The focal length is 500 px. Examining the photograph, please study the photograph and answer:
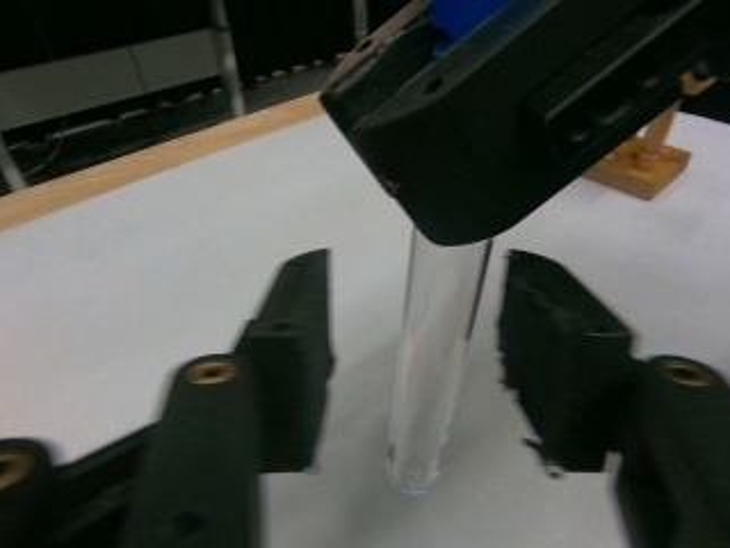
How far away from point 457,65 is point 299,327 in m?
0.045

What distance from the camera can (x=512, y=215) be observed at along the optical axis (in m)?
0.072

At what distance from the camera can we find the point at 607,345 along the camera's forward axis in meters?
0.072

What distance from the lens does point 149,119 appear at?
2.055 metres

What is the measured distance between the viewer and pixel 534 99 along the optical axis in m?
0.064

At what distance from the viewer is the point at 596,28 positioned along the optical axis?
2.42 inches

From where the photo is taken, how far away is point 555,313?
0.257 ft

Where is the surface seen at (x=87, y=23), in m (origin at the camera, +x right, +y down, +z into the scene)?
(-0.901, -0.813, 1.614)

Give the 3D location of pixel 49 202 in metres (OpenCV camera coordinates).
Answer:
(-0.263, -0.060, 0.414)

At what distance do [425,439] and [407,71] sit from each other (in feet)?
0.420

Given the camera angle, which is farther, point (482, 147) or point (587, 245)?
point (587, 245)

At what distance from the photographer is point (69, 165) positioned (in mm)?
1754

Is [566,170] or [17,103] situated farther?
[17,103]

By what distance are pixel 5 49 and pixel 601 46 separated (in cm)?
191.5

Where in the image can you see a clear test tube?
(436, 352)

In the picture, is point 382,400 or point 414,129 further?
point 382,400

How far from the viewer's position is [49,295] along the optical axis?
293mm
